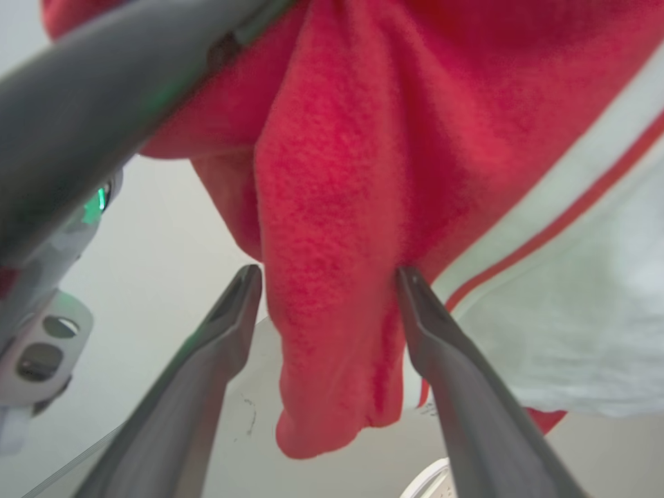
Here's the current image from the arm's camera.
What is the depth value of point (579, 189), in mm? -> 93 mm
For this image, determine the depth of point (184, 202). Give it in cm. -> 57.3 cm
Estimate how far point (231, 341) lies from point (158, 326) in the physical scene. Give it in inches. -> 24.6 in
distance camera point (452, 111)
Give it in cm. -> 8.8 cm
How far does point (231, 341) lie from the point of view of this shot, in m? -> 0.080 m
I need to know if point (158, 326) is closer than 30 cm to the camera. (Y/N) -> N
